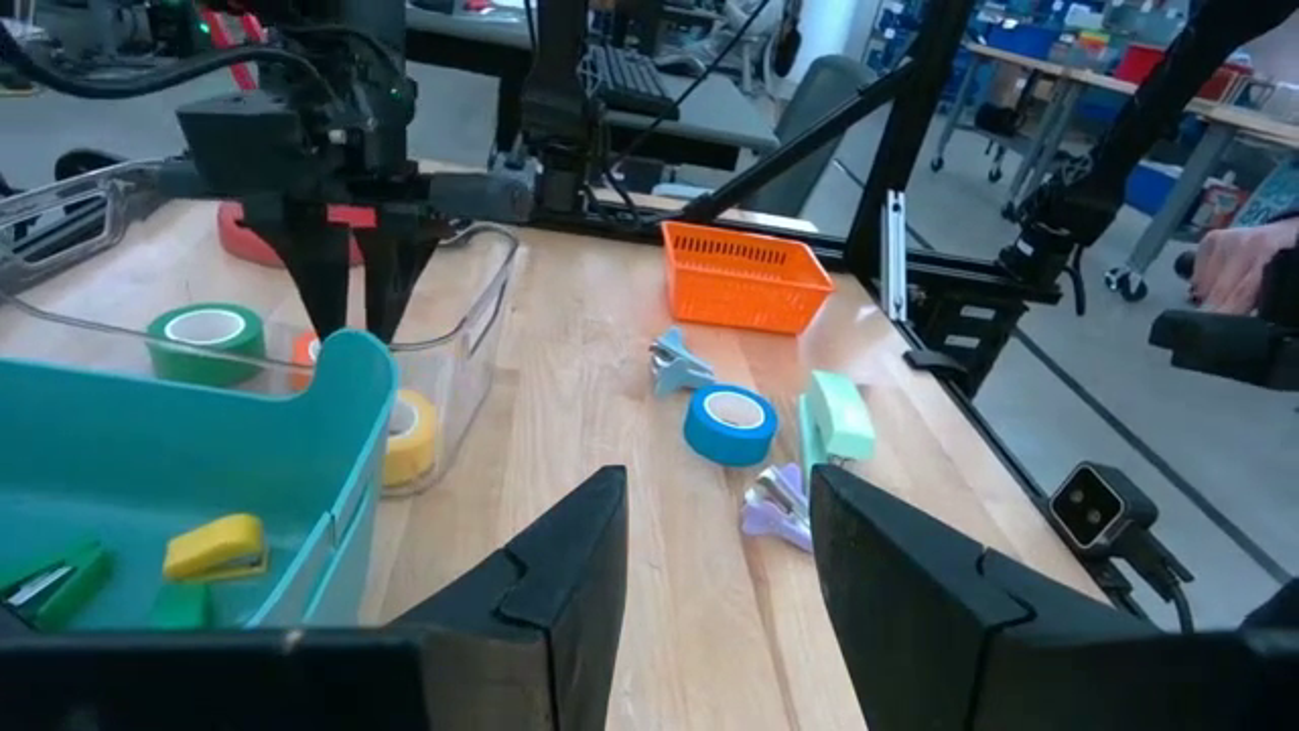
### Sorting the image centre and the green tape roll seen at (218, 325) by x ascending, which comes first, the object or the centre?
the object

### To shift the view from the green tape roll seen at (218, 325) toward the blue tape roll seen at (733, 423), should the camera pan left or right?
right

